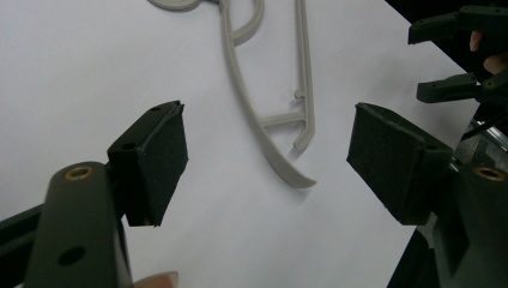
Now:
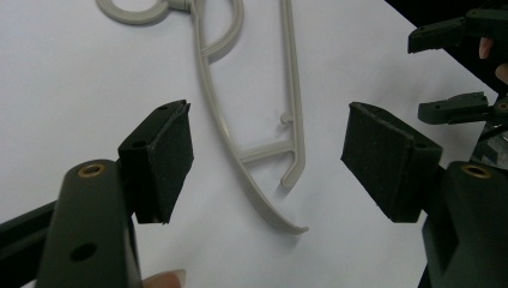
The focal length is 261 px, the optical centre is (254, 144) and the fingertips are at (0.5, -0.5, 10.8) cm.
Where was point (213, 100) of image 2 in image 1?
[239, 75]
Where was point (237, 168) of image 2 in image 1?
[258, 131]
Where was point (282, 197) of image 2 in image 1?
[295, 157]
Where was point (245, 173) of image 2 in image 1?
[265, 134]
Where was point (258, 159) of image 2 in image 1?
[276, 124]
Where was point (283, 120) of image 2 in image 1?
[296, 95]
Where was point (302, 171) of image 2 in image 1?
[312, 136]
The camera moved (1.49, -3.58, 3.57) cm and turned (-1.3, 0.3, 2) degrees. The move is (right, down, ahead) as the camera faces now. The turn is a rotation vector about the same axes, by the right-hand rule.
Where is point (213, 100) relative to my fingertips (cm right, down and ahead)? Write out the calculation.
Match in image 1: (239, 75)
Lens distortion: small
With the camera's turn undone = (239, 75) rotated by (1.3, -0.3, -2) degrees = (235, 69)
Disparity in y = 69 − 100 = -31 px
Pixels from centre = 69 − 144 = -75 px
Depth = (focal length × move down − pixels from centre × move ahead) ÷ disparity = (261 × (-3.58) − (-75) × 3.57) ÷ (-31) = (-934.38 − (-267.75)) ÷ (-31) = -666.63 ÷ (-31) = 21.5 cm
Right of the camera = (x − centre x) × depth ÷ focal length = (213 − 254) × 21.5 ÷ 261 = -3.4 cm
Down from the camera = (y − centre y) × depth ÷ focal length = (100 − 144) × 21.5 ÷ 261 = -3.6 cm
Offset = (right, down, depth) − fingertips = (-3.4, -3.6, 21.5) − (0.5, -0.5, 10.8) = (-3.9, -3.1, 10.7) cm
Between the fingers? no
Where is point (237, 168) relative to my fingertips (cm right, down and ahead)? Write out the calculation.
Match in image 1: (258, 131)
Lens distortion: small
With the camera's turn undone = (258, 131) rotated by (1.3, -0.3, -2) degrees = (256, 125)
Disparity in y = 125 − 168 = -43 px
Pixels from centre = 125 − 144 = -19 px
Depth = (focal length × move down − pixels from centre × move ahead) ÷ disparity = (261 × (-3.58) − (-19) × 3.57) ÷ (-43) = (-934.38 − (-67.83)) ÷ (-43) = -866.55 ÷ (-43) = 20.2 cm
Right of the camera = (x − centre x) × depth ÷ focal length = (237 − 254) × 20.2 ÷ 261 = -1.3 cm
Down from the camera = (y − centre y) × depth ÷ focal length = (168 − 144) × 20.2 ÷ 261 = 1.9 cm
Offset = (right, down, depth) − fingertips = (-1.3, 1.9, 20.2) − (0.5, -0.5, 10.8) = (-1.8, 2.4, 9.4) cm
Between the fingers? no
